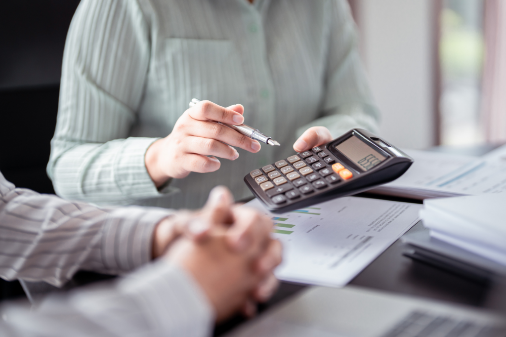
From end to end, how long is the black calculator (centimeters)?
about 19.1 centimetres
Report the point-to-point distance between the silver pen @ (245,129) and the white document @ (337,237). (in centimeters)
about 19.6 centimetres
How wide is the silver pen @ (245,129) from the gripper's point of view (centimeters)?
about 1.2 centimetres
